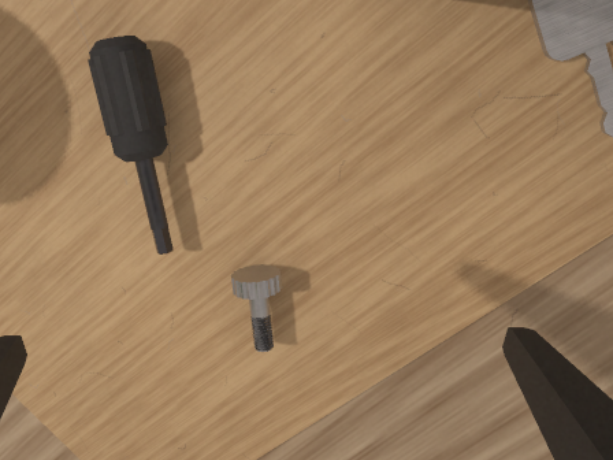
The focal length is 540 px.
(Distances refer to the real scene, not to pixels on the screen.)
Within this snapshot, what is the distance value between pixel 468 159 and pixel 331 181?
4.9 centimetres

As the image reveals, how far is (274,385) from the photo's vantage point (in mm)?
229

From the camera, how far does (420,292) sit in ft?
0.702

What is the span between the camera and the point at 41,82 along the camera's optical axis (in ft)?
0.644

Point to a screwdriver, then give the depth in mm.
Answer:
(133, 118), 179 mm

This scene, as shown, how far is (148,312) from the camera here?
0.729 ft

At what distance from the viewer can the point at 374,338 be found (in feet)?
0.724

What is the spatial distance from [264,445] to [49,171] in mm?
149

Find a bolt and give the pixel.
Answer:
(257, 290)

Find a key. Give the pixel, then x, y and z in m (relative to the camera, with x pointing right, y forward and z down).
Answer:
(586, 23), at (0.089, 0.181, -0.066)

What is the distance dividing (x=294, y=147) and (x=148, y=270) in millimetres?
79

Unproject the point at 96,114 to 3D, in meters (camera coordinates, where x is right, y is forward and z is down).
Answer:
(-0.079, 0.199, -0.044)

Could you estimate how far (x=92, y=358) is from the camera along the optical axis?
0.230 m

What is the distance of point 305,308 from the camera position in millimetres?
218

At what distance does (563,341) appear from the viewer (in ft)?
0.723

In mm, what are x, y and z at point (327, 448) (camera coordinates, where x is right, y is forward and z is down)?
(9, 241, 98)
